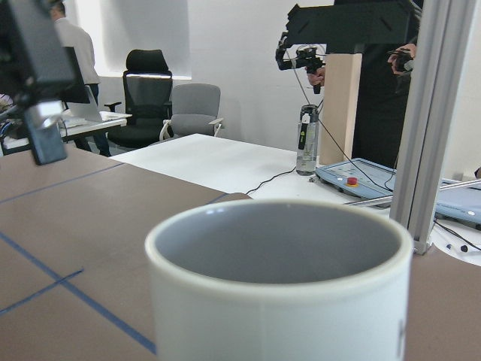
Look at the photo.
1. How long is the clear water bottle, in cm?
It's about 23.7cm long.
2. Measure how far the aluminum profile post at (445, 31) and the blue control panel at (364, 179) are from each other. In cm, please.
Close to 66.4cm.
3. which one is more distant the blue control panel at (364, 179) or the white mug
It's the blue control panel.
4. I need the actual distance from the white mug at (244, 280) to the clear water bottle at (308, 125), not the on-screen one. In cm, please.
Best guess: 105.5cm.
